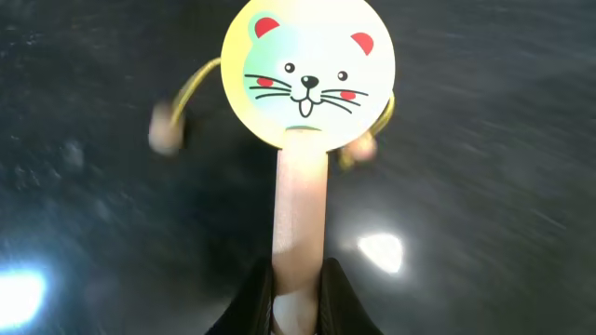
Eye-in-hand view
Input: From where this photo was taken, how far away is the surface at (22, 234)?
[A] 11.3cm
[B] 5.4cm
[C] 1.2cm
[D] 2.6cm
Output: A
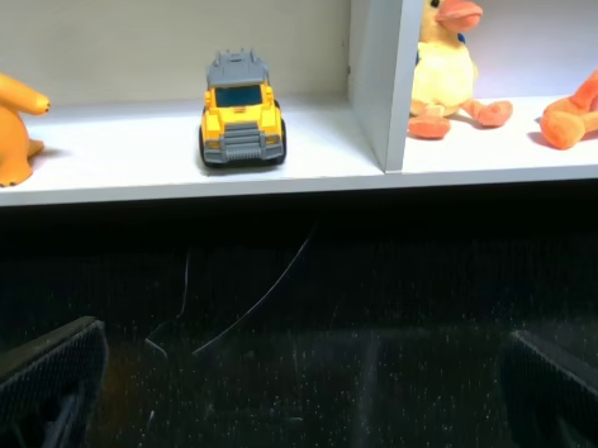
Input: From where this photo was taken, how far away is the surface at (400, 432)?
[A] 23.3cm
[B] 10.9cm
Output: A
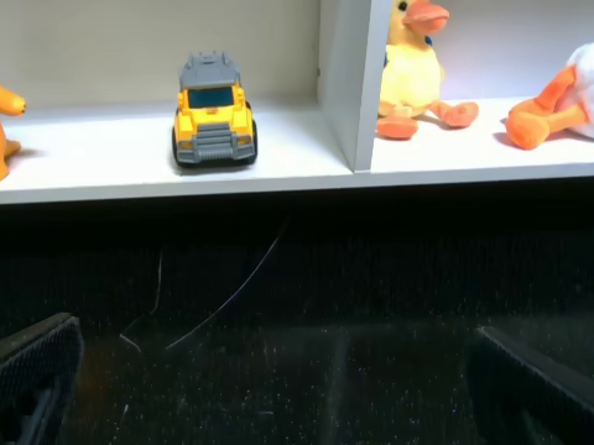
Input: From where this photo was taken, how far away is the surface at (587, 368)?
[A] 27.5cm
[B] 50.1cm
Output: A
